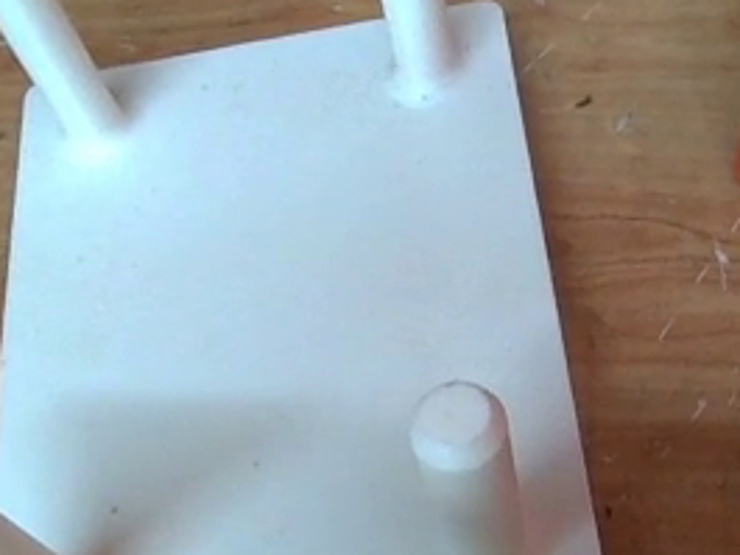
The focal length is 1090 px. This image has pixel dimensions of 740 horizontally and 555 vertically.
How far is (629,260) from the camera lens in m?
0.24

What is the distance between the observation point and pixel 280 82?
0.27 m

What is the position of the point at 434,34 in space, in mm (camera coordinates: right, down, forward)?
(14, -52, 245)

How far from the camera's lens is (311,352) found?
225 millimetres

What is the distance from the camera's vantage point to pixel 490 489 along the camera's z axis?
0.15 meters

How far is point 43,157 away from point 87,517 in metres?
0.10

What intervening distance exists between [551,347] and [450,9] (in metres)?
0.10

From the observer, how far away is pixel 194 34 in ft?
1.00

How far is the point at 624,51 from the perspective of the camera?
274mm

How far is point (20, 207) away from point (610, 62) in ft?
0.48

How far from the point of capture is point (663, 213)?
246 millimetres

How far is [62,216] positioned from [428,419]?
0.14 meters

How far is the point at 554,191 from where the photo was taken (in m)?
0.26

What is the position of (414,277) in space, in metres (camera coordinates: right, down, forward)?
(0.010, 0.001, 0.230)

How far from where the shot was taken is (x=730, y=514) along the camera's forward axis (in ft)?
0.67

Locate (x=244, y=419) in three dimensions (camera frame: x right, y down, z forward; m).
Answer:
(-0.025, 0.029, 0.219)

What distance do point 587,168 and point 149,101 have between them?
0.11 m
